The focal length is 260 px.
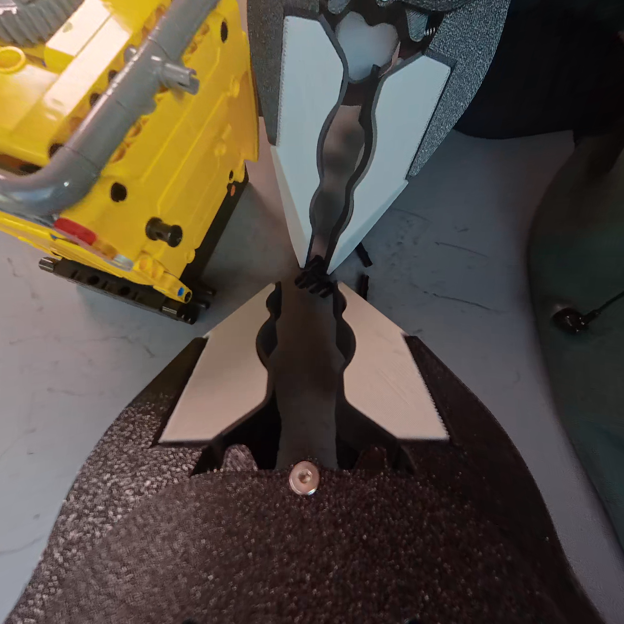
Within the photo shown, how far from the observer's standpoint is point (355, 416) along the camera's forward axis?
0.07 meters

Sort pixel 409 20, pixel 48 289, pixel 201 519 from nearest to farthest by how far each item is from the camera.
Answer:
1. pixel 201 519
2. pixel 409 20
3. pixel 48 289

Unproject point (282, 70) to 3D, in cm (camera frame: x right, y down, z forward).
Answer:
(-1.1, -9.4, 10.2)

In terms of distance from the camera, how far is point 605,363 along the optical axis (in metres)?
0.13

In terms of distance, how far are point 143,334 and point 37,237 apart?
0.227 feet

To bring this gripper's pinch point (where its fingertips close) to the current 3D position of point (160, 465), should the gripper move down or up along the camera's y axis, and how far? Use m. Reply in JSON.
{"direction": "down", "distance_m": 0.048}

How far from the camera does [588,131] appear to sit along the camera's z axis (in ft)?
0.69

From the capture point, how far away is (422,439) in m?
0.06

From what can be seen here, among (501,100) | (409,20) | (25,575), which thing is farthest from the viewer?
(501,100)

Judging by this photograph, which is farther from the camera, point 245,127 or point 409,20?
point 245,127

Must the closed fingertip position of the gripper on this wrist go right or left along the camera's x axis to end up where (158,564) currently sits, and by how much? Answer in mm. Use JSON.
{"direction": "left", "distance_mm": 24}

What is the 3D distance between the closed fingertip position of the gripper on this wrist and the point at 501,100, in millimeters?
195

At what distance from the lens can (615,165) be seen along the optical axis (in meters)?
0.17

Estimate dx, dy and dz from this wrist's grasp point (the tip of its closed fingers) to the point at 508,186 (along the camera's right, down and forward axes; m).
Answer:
(0.143, -0.077, 0.038)

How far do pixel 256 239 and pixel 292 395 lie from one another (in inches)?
3.88

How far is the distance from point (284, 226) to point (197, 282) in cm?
6.6

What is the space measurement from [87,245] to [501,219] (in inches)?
8.96

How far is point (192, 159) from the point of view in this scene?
0.293ft

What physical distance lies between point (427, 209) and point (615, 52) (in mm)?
208

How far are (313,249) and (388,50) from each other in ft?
0.32

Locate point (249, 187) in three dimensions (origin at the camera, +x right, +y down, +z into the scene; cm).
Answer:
(-4.2, -8.4, 17.7)

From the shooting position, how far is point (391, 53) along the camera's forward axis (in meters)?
0.11

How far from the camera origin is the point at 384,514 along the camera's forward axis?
0.05 m

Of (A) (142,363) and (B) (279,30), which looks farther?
(A) (142,363)

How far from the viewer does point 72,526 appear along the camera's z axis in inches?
1.91

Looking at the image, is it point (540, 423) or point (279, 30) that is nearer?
point (279, 30)

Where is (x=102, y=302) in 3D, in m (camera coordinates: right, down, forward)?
(-0.120, -0.005, 0.150)
